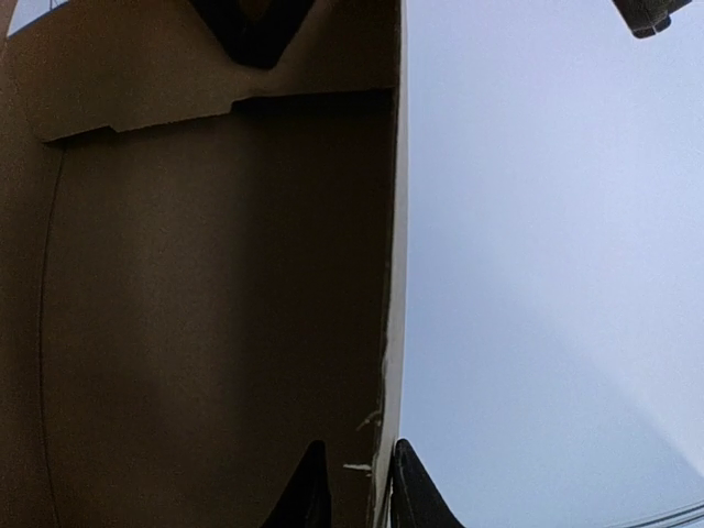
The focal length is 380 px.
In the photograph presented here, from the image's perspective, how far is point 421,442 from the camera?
0.46 metres

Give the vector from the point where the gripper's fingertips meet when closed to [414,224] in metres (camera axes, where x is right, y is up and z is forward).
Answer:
(0.067, 0.094, 0.328)

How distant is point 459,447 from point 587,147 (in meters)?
0.42

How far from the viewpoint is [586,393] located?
1.375 ft

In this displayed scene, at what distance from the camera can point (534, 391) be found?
1.407 feet

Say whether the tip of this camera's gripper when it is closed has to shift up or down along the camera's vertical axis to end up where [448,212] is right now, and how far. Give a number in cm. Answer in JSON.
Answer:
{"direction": "up", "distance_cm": 10.8}

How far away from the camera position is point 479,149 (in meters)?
0.40

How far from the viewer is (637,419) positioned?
0.41 m

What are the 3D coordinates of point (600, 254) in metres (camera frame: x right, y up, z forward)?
(0.303, 0.008, 0.394)

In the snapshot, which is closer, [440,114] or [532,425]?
[440,114]

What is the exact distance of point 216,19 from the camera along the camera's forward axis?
88mm

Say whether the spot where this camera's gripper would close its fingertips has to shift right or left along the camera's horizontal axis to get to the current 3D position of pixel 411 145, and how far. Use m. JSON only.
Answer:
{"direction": "right", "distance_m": 0.065}

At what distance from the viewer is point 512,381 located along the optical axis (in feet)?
1.42

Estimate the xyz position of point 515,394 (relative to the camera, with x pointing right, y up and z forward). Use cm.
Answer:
(20.8, -17.1, 43.3)

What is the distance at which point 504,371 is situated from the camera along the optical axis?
0.43 metres

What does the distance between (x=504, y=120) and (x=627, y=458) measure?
53.6 cm

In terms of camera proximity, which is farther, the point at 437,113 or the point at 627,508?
the point at 627,508

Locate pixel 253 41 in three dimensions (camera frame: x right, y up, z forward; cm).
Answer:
(-3.0, 6.7, 9.8)

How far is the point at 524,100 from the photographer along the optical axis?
383 millimetres

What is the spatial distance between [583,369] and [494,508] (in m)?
0.26

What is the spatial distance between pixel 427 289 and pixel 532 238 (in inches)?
5.51

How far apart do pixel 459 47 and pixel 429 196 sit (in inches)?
7.34

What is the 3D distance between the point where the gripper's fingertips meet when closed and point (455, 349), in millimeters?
368

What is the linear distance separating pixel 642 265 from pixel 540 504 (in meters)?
0.39
